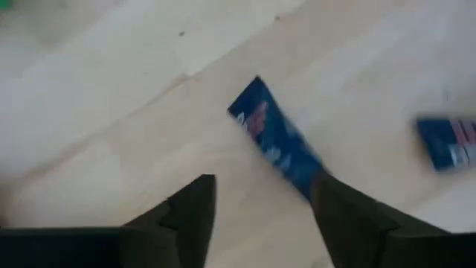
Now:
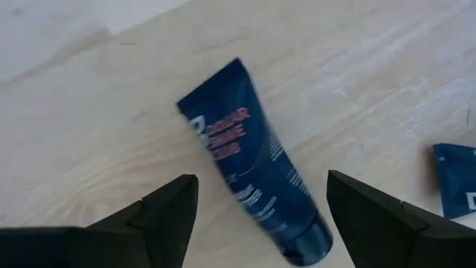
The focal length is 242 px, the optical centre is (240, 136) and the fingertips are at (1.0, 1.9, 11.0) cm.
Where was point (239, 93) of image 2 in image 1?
[261, 96]
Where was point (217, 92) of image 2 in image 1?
[249, 98]
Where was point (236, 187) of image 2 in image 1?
[265, 148]
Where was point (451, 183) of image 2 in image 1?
[436, 147]
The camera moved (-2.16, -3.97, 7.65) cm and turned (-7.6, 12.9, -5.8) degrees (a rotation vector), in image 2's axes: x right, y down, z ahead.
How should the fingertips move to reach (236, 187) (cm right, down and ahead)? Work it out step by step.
Same point in image 1: (265, 148)
Lens distortion: small
Corrected for the turn = (265, 148) rotated by (7.6, -12.9, 5.8) degrees = (211, 115)
Shift in y = 115 - 187 = -72 px
Pixels from centre = 115 - 136 = -21 px
Depth = (focal length * move down - pixels from centre * move ahead) / shift = (242 * (-3.97) - (-21) * 7.65) / (-72) = (-960.74 - (-160.65)) / (-72) = -800.09 / (-72) = 11.1 cm
Right of the camera = (x - centre x) * depth / focal length = (236 - 240) * 11.1 / 242 = -0.2 cm
Down from the camera = (y - centre y) * depth / focal length = (187 - 136) * 11.1 / 242 = 2.3 cm
From the fingertips = (right, down, depth) - fingertips = (-0.2, 2.3, 11.1) - (1.0, 1.9, 11.0) = (-1.2, 0.4, 0.1) cm
Between the fingers? yes
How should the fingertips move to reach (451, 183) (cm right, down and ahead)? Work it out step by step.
Same point in image 1: (436, 147)
Lens distortion: small
Corrected for the turn = (436, 147) rotated by (7.6, -12.9, 5.8) degrees = (358, 130)
Shift in x = 358 - 451 = -93 px
Pixels from centre = 358 - 240 = 118 px
Depth = (focal length * move right - pixels from centre * move ahead) / shift = (242 * (-2.16) - 118 * 7.65) / (-93) = (-522.72 - 902.7) / (-93) = -1425.42 / (-93) = 15.3 cm
Right of the camera ≈ 13.5 cm
Down from the camera ≈ 3.0 cm
From the fingertips = (right, down, depth) - fingertips = (13.5, 3.0, 15.3) - (1.0, 1.9, 11.0) = (12.5, 1.1, 4.3) cm
Between the fingers? no
